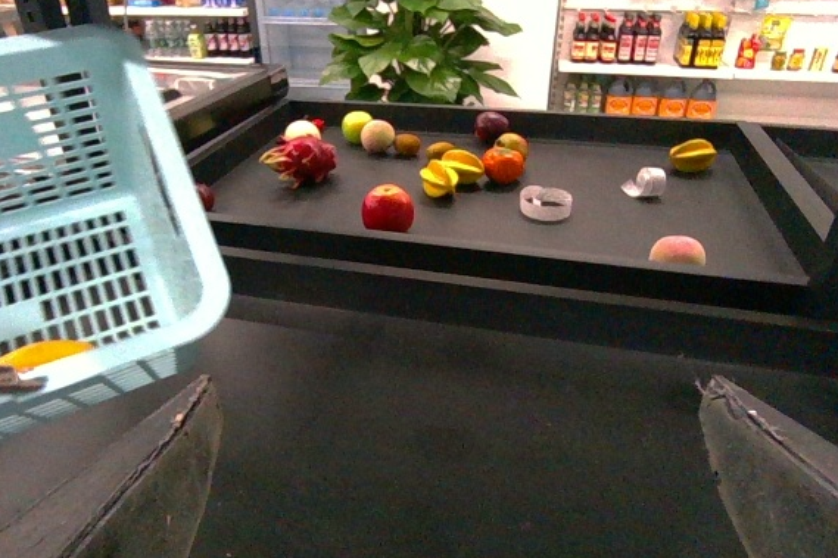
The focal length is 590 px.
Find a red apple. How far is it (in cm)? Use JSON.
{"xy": [388, 211], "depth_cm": 100.6}
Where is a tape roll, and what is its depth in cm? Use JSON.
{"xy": [541, 203], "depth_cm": 110.9}
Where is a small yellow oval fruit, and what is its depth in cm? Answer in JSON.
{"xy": [691, 156], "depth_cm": 126.7}
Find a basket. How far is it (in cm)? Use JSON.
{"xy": [69, 230], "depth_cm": 58.9}
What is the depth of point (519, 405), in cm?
67.7
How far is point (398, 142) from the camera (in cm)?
134.4
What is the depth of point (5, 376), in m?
0.322
